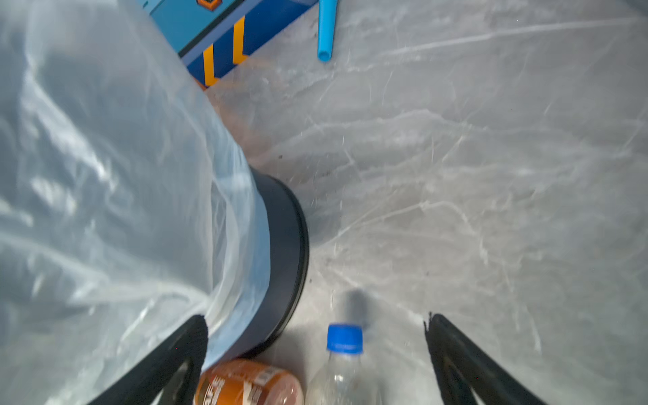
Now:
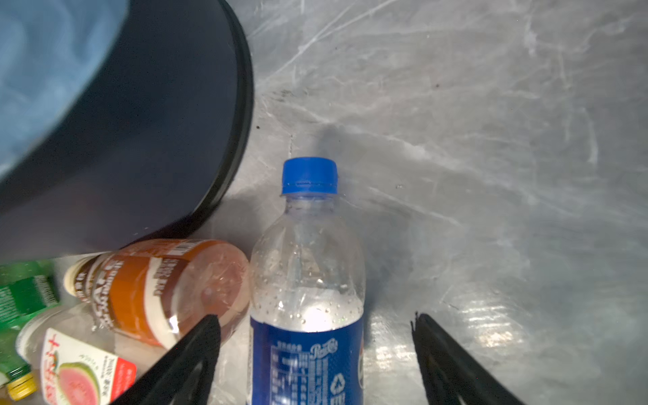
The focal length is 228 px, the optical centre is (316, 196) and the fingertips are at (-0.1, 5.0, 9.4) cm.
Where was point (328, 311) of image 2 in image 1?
out of view
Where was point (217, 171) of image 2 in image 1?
[283, 313]
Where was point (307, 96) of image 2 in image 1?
[343, 265]
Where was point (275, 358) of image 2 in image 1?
out of view
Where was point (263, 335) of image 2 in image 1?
out of view
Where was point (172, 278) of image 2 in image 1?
[259, 403]
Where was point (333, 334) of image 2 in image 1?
out of view
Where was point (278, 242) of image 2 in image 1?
[325, 386]
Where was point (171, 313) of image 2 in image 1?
out of view
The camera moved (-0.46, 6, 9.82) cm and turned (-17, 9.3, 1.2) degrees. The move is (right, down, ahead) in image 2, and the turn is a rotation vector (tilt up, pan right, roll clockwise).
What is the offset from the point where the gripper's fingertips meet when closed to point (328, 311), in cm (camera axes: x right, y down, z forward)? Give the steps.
Match in image 1: out of view, so can't triangulate
Depth by eye ~ 9.7 cm
Right of the camera ~ 0.5 cm
Down from the camera ~ 4.6 cm
Offset = (right, down, depth) - fingertips = (0.5, 4.6, 9.7) - (-0.1, 5.0, 9.4) = (0.6, -0.4, 0.3) cm
Is that point where the fingertips would close? yes
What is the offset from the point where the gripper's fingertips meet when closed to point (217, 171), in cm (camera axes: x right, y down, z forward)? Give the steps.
Match in image 1: (283, 313)
Lens distortion: small, but non-square pixels can throw off triangulation
Depth by eye ~ 16.3 cm
Right of the camera ~ -7.1 cm
Down from the camera ~ -1.6 cm
Offset = (right, down, depth) - fingertips = (-7.1, -1.6, 16.3) - (-0.1, 5.0, 9.4) = (-7.0, -6.6, 6.9) cm
Is that point where the fingertips would close? no
